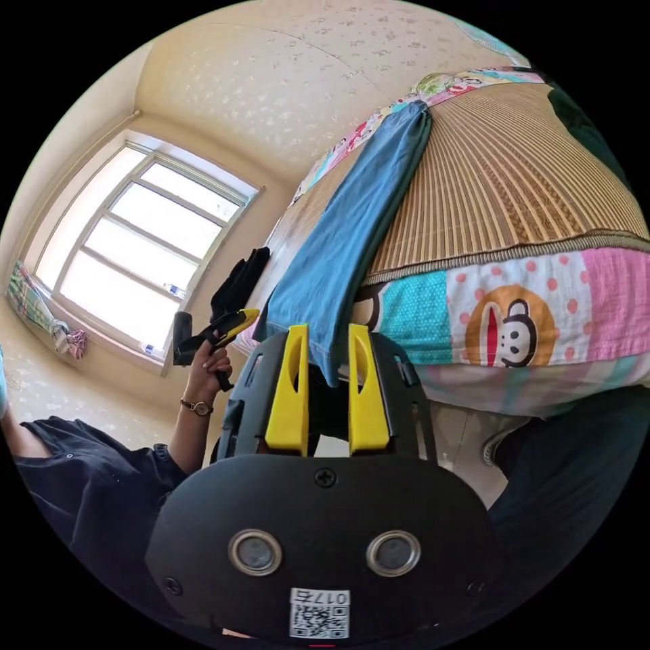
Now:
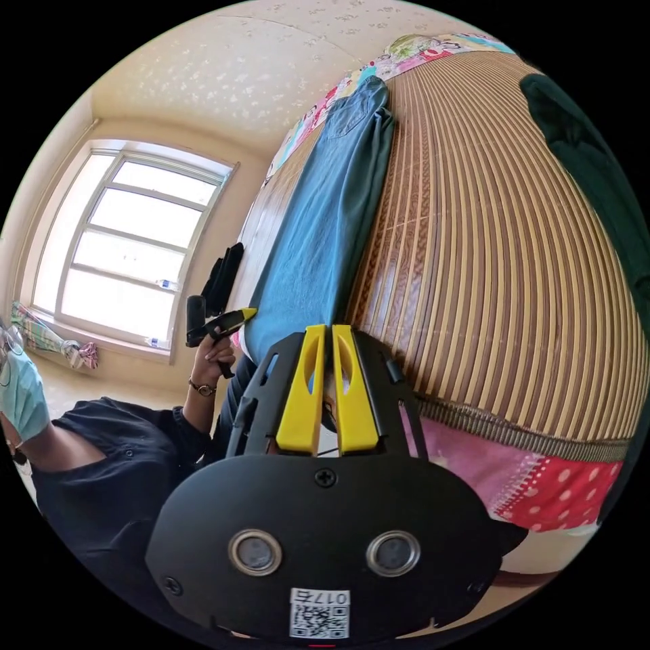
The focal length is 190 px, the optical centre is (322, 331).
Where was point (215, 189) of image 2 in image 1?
[238, 209]
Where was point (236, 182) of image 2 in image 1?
[259, 205]
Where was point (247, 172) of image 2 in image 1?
[271, 197]
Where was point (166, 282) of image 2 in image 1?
[174, 287]
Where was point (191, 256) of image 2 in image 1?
[205, 267]
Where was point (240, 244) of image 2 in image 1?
[266, 248]
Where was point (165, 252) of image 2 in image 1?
[179, 258]
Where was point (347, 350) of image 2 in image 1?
moved
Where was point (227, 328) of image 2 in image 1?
moved
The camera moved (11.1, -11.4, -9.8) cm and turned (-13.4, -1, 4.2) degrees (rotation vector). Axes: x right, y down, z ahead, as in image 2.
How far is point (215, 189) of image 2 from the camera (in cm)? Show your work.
In image 1: (238, 209)
Lens distortion: too large to triangulate
Depth by eye ≈ 132.7 cm
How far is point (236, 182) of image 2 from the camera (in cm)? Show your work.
In image 1: (259, 205)
Lens distortion: too large to triangulate
Depth by eye ≈ 123.9 cm
